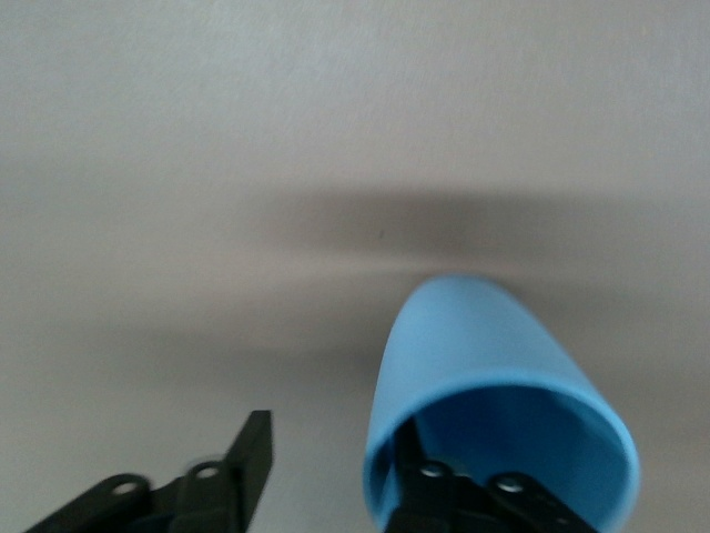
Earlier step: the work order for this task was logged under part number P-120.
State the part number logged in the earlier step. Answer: The part number logged earlier was P-120.
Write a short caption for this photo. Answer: Blue cup at a black gripper
distance camera the spot at (192,502) Answer: roughly 10.1 cm
What depth would a depth sensor at the camera report for the blue cup seen at (499,379)? Answer: roughly 12.5 cm
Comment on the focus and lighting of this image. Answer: The image is soft and slightly blurry, with dim, uneven light and broad, diffuse shadows.
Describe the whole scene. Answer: A black two-fingered gripper reaches in from the bottom edge over a plain greyish surface. Its right finger extends into the open mouth of a light blue cup, while the left finger is outside it. Soft shadows fall across the surface behind the cup.
Determine the distance from the blue cup seen at (499,379) to the spot at (20,414). Answer: roughly 28.6 cm
